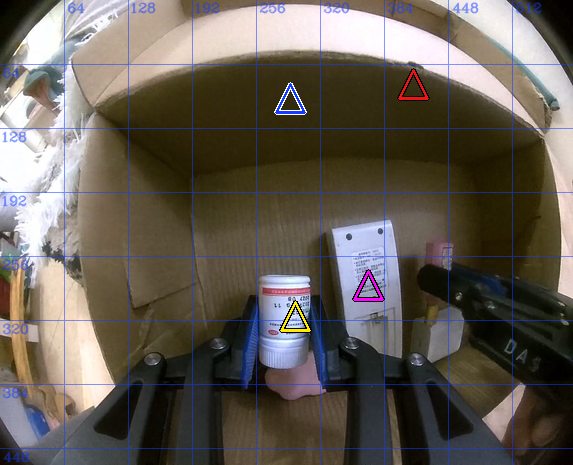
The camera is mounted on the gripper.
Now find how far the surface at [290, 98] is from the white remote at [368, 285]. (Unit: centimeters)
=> 11.8 centimetres
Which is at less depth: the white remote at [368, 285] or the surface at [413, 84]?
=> the surface at [413, 84]
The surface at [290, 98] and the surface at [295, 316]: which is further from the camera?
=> the surface at [295, 316]
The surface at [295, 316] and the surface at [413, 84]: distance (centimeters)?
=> 11.6 centimetres
